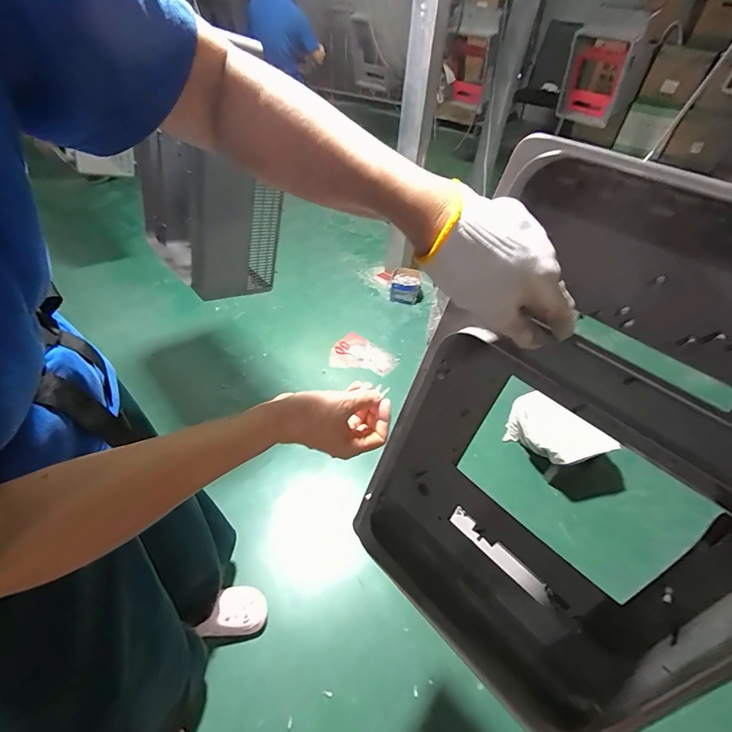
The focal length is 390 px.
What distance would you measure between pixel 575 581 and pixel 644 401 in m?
0.299

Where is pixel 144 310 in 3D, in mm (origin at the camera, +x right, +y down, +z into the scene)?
(-1024, -262, 1770)

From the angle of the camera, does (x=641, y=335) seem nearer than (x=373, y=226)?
Yes

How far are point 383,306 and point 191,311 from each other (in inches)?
35.56

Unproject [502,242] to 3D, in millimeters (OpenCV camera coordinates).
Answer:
(93, -85, 263)

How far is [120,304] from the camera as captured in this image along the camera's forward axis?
181.7cm

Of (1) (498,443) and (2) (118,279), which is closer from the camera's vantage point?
(1) (498,443)

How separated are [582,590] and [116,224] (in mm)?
2463

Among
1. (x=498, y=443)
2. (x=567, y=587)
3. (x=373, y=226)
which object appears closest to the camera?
(x=567, y=587)

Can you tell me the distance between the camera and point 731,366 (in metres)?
0.365

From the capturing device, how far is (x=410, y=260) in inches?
74.13

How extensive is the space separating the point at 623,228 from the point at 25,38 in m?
0.504

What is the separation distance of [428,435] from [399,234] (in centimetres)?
140.5

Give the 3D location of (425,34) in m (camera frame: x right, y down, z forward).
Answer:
(0.197, -1.099, 1.252)

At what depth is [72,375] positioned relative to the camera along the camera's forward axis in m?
0.382

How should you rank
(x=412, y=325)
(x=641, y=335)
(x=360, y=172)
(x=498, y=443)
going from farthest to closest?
(x=412, y=325), (x=498, y=443), (x=641, y=335), (x=360, y=172)

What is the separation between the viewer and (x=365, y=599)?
3.410 ft

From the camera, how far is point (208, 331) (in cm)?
175.6

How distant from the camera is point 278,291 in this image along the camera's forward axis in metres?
1.897

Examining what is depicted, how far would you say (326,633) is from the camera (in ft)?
3.203

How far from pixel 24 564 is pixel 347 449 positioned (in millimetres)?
252

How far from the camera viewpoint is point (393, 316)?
181.8cm

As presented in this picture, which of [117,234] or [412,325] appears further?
[117,234]
